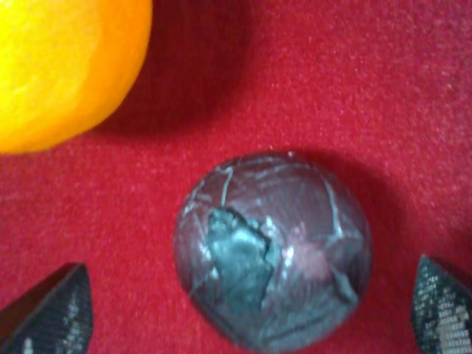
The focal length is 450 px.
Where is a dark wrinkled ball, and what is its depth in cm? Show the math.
Pixel: (273, 235)
Opposite edges: (203, 176), (342, 322)
Span in pixels = √((342 - 203)² + (322 - 176)²) = 202 px
Real span ≈ 5.6 cm
Depth = focal length · real span / span in pixels = 450 · 5.6 / 202 = 12.5 cm
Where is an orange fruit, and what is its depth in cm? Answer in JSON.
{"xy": [72, 54], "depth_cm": 9.2}
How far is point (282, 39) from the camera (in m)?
0.151
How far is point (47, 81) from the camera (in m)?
0.092
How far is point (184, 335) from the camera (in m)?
0.179
